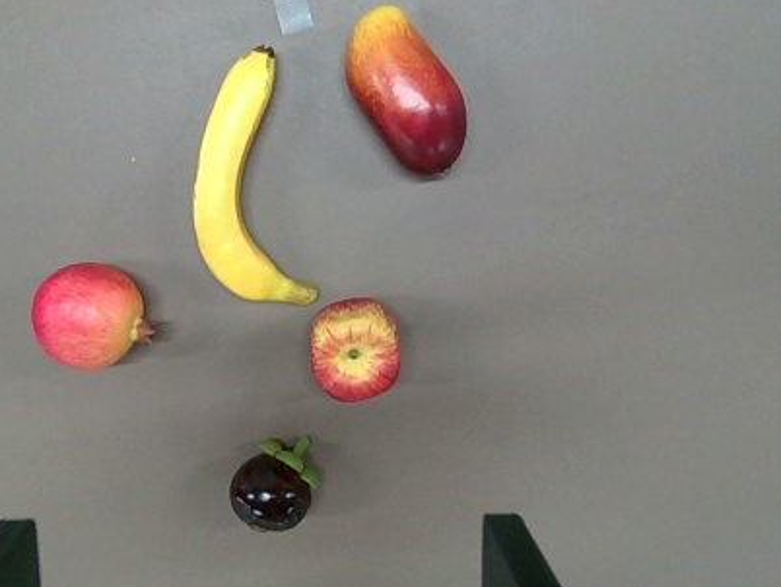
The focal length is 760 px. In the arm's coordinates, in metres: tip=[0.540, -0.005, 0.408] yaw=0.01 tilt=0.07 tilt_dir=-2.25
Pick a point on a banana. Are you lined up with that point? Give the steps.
Banana: at (232, 251)
Where the gripper would land: (324, 253)
Error right in the picture ≈ -0.066 m
Error up in the picture ≈ 0.007 m
Picture right, in the arm's axes = (cos(yaw), sin(yaw)) = (cos(0.01), sin(0.01)) = (1.000, 0.010)
Picture up, in the arm's axes = (-sin(yaw), cos(yaw)) = (-0.010, 1.000)
Move = error right × picture right + error up × picture up = -0.066 × (1.000, 0.010) + 0.007 × (-0.010, 1.000) = (-0.066, 0.006) m
Target = tip + move = (0.540, -0.005) + (-0.066, 0.006) = (0.474, 0.001) m
Length of the move = √((-0.066)² + 0.006²) = 0.066 m
Lined up (within 0.02 m)? 0.066 ≥ 0.02, so no
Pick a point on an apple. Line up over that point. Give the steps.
Apple: at (356, 352)
Where the gripper would land: (324, 253)
Error right in the picture ≈ 0.024 m
Error up in the picture ≈ -0.062 m
Picture right, in the arm's axes = (cos(yaw), sin(yaw)) = (cos(0.01), sin(0.01)) = (1.000, 0.010)
Picture up, in the arm's axes = (-sin(yaw), cos(yaw)) = (-0.010, 1.000)
Move = error right × picture right + error up × picture up = 0.024 × (1.000, 0.010) + (-0.062) × (-0.010, 1.000) = (0.025, -0.062) m
Target = tip + move = (0.540, -0.005) + (0.025, -0.062) = (0.565, -0.067) m
Length of the move = √(0.025² + (-0.062)²) = 0.067 m
Lined up to begin with (within 0.02 m)? 0.067 ≥ 0.02, so no
